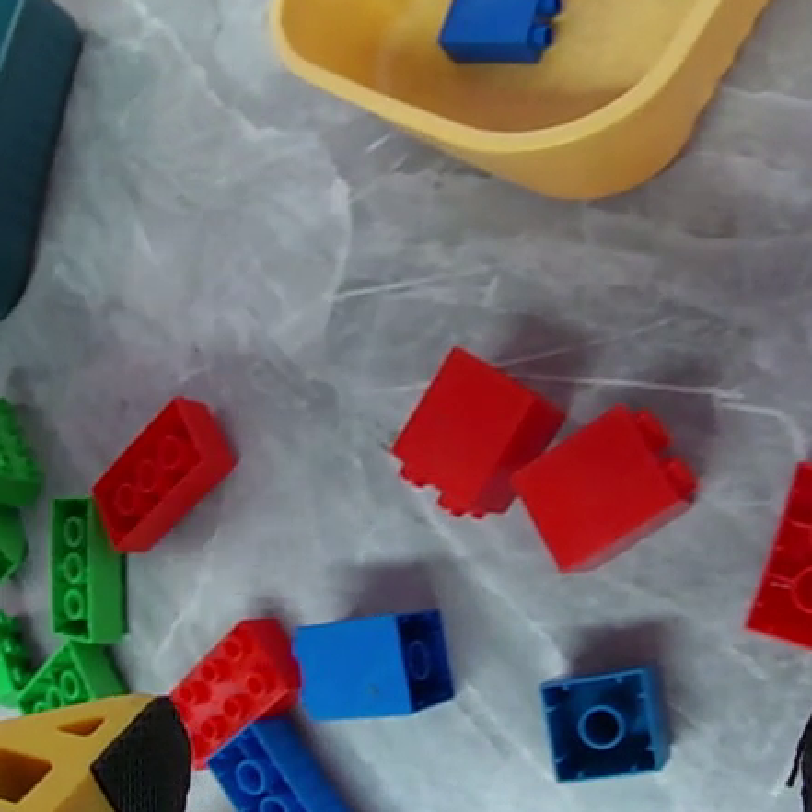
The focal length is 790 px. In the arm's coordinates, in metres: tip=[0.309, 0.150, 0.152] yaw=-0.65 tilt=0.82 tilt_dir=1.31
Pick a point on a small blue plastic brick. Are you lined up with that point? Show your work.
Small blue plastic brick: at (608, 726)
Going straight down, the gripper lands at: (677, 642)
Gap right in the picture: about -0.017 m
Gap up in the picture: about -0.023 m
Picture right, in the arm's axes = (cos(yaw), sin(yaw)) = (cos(-0.65), sin(-0.65)) = (0.796, -0.605)
Picture up, in the arm's axes = (-sin(yaw), cos(yaw)) = (0.605, 0.796)
Move = gap right * picture right + gap up * picture up = -0.017 * (0.796, -0.605) + (-0.023) * (0.605, 0.796) = (-0.027, -0.008) m
New position = tip + move = (0.309, 0.150) + (-0.027, -0.008) = (0.282, 0.142) m
Distance to move = sqrt((-0.027)^2 + (-0.008)^2) = 0.028 m
Lined up (within 0.02 m)? 0.028 >= 0.02, so no
